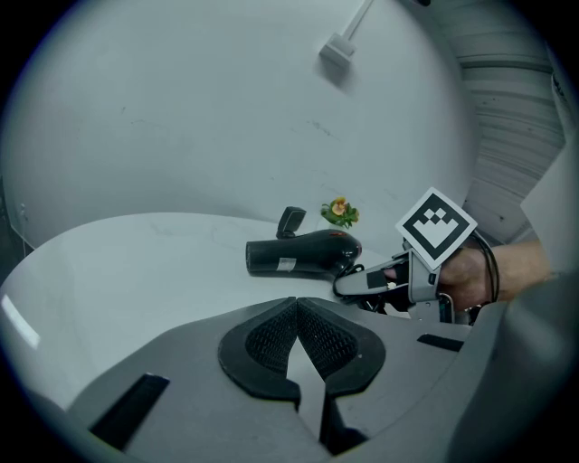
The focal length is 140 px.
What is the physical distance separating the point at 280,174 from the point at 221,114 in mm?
212

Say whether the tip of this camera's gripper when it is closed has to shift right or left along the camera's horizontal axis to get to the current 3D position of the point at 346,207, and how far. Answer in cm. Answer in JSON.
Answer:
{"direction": "right", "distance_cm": 15.3}

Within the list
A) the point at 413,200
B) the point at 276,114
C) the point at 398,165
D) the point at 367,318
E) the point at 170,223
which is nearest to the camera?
the point at 367,318

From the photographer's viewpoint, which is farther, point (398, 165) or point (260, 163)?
point (398, 165)

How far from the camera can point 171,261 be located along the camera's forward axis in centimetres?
15.5

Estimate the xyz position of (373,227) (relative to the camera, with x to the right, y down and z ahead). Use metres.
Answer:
(0.355, -0.020, 0.547)

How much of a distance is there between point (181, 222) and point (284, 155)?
0.949 ft

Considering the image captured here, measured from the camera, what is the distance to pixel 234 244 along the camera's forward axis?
247 millimetres

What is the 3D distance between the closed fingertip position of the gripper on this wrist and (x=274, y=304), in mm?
27

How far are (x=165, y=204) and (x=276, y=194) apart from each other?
0.31 m

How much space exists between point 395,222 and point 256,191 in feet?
2.13

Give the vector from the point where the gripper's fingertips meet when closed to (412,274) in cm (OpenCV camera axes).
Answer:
(11.6, -1.0, 0.1)

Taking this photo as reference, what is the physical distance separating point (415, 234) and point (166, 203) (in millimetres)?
505

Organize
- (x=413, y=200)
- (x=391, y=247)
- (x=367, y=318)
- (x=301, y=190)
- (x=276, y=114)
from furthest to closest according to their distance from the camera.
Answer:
(x=391, y=247)
(x=413, y=200)
(x=301, y=190)
(x=276, y=114)
(x=367, y=318)

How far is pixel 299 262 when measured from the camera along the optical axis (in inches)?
8.19

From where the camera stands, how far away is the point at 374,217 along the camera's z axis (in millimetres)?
521

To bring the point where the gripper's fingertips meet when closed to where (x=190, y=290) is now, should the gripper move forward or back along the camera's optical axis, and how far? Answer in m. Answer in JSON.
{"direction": "forward", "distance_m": 0.029}

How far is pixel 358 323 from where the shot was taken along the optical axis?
66mm

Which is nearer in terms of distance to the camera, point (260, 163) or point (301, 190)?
point (260, 163)

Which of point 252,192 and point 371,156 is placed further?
point 371,156

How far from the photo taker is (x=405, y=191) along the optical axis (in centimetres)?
51.1

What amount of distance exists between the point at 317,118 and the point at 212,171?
1.012 feet

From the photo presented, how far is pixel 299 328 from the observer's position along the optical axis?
97 millimetres

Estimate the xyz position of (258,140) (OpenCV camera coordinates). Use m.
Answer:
(-0.083, -0.227, 0.298)

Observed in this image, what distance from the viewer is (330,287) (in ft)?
0.78

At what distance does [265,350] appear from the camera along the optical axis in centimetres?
6.5

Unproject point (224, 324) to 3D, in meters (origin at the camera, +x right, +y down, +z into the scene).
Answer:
(-0.037, 0.052, 0.064)
